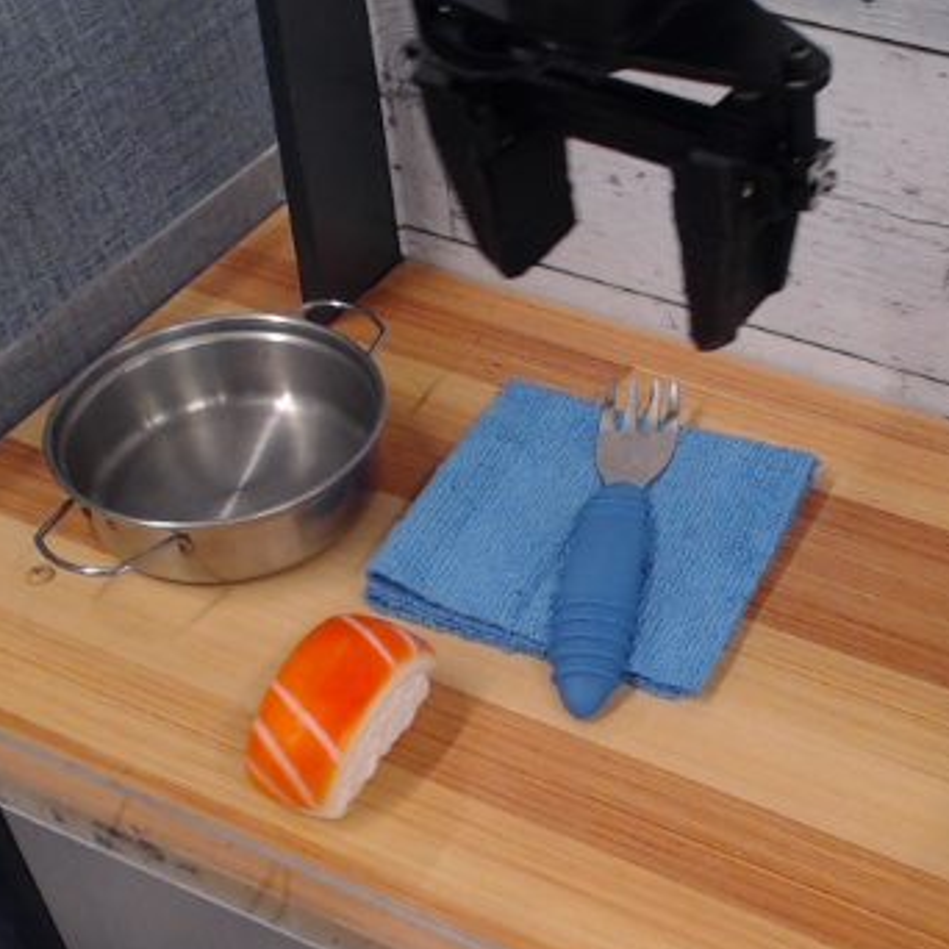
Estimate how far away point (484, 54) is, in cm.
35.4
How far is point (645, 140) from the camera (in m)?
0.340
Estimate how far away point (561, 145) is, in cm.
38.2
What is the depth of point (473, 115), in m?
0.353
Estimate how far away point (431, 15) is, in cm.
35.5
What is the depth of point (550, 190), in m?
0.385
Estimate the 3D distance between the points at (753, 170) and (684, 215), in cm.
1.7
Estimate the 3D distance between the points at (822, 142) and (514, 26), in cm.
6.5
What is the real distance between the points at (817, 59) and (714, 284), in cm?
5.2
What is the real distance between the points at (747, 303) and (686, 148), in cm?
4.4
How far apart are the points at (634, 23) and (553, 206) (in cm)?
7.5
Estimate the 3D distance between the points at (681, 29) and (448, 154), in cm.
6.7
